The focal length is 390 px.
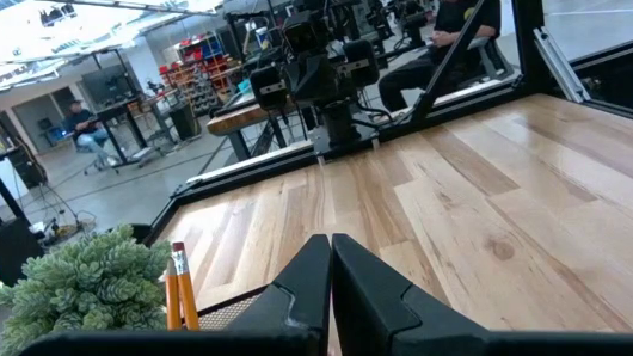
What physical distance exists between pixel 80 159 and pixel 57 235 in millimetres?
1658

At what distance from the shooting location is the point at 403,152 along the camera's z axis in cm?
68.5

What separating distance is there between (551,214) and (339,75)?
0.334m

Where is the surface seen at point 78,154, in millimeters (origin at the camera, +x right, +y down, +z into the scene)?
(-3291, -323, 5192)

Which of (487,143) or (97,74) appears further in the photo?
(97,74)

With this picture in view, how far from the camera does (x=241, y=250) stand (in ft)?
1.776

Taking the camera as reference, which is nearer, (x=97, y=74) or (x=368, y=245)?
(x=368, y=245)

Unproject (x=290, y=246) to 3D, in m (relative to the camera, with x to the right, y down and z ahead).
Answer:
(-0.034, 0.091, 0.508)

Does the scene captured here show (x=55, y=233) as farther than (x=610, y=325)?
Yes

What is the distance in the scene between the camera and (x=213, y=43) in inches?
191.74

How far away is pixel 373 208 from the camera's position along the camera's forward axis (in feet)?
1.738

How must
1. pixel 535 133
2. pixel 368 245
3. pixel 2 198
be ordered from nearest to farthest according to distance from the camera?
pixel 368 245, pixel 535 133, pixel 2 198

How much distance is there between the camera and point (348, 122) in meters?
0.765

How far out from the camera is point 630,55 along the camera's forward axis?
694mm

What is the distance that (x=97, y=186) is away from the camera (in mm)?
4906

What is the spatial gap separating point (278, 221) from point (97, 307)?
31.4cm

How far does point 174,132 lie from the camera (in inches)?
209.89

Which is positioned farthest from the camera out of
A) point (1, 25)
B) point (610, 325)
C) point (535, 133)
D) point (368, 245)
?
point (1, 25)

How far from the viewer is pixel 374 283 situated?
2.92 inches

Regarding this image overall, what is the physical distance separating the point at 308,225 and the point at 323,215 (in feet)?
0.090

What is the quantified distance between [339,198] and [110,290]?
1.161ft

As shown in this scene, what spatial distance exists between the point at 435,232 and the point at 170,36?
5.274 meters

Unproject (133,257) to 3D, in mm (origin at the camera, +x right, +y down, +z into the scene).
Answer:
(-164, 71, 337)
